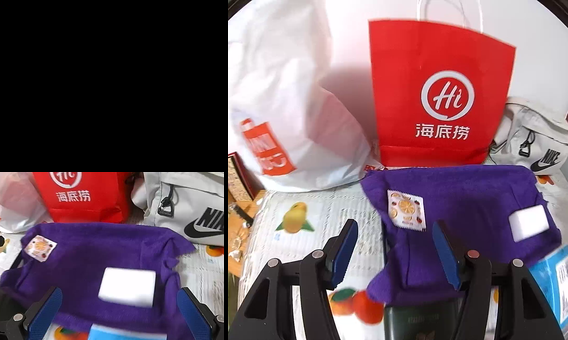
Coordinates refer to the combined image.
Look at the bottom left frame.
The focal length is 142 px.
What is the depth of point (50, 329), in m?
0.19
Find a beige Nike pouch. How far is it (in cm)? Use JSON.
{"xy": [204, 201], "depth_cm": 21.8}
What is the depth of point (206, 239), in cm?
25.9
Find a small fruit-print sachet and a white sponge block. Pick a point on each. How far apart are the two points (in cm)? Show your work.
Small fruit-print sachet: pixel (39, 248), depth ≈ 30.4 cm
White sponge block: pixel (127, 290), depth ≈ 19.4 cm
Gap in the image plane ≈ 21.2 cm
Depth gap = 30.4 - 19.4 = 11.0 cm
Straight-line distance = sqrt(gap in the image plane^2 + depth gap^2) = sqrt(21.2^2 + 11.0^2) = 23.9 cm
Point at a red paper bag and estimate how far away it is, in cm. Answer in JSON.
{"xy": [80, 174], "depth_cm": 25.4}
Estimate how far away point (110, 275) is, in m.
0.21
